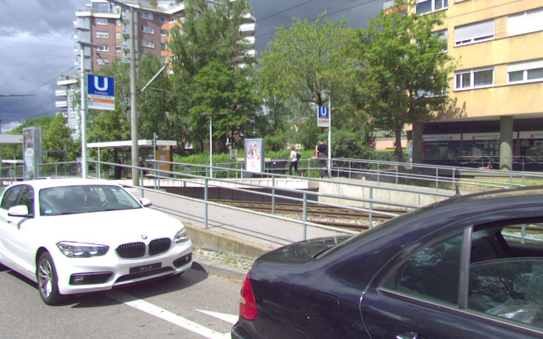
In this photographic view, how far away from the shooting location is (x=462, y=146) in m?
28.8

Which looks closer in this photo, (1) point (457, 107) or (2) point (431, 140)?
(1) point (457, 107)

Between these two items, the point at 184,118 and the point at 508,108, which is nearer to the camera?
the point at 508,108

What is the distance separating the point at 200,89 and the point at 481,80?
122ft

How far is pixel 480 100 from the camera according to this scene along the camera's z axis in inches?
965

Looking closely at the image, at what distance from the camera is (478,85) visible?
25043 millimetres

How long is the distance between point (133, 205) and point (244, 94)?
4734cm

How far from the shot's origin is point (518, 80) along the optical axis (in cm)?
2317

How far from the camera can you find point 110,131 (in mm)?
57571

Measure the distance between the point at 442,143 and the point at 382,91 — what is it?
9382 mm

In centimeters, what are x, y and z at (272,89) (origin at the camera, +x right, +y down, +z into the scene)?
(14, -694, 3673)

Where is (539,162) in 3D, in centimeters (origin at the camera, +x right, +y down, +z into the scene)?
(1732, -44, 2533)

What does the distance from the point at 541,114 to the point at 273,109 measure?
4568cm

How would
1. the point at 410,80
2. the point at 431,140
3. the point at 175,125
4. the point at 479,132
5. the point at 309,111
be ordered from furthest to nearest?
the point at 175,125
the point at 309,111
the point at 431,140
the point at 479,132
the point at 410,80

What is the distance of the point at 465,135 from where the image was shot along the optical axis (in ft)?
93.8

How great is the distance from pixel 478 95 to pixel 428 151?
6732mm

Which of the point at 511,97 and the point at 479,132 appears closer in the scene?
the point at 511,97

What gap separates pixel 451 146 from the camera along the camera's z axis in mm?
29793

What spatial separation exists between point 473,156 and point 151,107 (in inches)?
1675

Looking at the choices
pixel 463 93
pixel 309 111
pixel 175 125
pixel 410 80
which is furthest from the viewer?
pixel 175 125

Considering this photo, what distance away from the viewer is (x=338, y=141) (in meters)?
30.1

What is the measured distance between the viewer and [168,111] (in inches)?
2131

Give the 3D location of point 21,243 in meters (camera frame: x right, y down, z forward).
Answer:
(-3.10, 0.89, 5.39)
